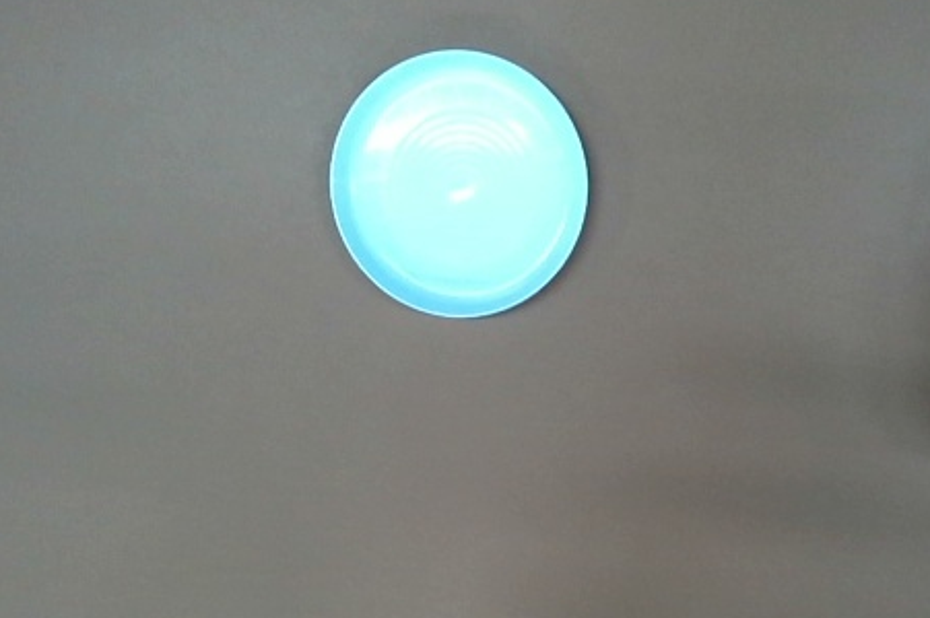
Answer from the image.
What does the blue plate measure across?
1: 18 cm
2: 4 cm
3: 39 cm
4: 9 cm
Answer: 1
